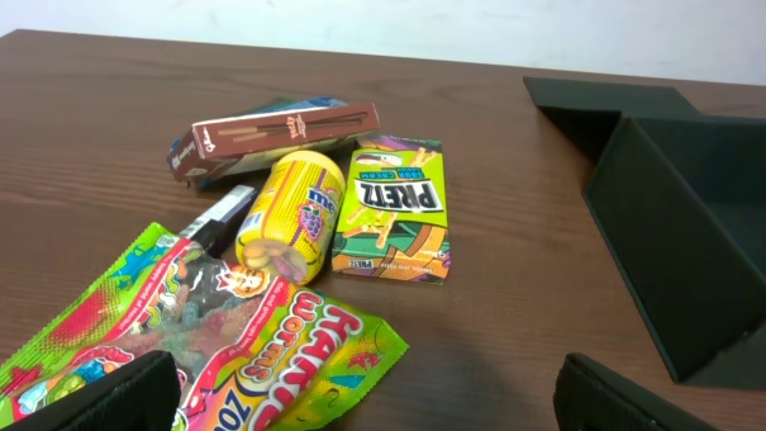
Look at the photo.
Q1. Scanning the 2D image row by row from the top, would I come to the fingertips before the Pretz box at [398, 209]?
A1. no

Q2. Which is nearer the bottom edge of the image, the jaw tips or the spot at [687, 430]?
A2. the spot at [687, 430]

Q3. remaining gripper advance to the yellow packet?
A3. 0.160 m

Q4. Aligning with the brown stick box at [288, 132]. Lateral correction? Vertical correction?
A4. left by 0.053 m and up by 0.006 m

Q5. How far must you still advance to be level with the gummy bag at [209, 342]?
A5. 0.101 m

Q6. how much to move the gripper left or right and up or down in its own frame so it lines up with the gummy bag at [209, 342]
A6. left by 0.083 m and down by 0.081 m

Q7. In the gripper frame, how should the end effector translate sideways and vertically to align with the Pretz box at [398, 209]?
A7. right by 0.025 m and down by 0.047 m

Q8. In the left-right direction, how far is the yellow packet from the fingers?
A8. left by 0.044 m

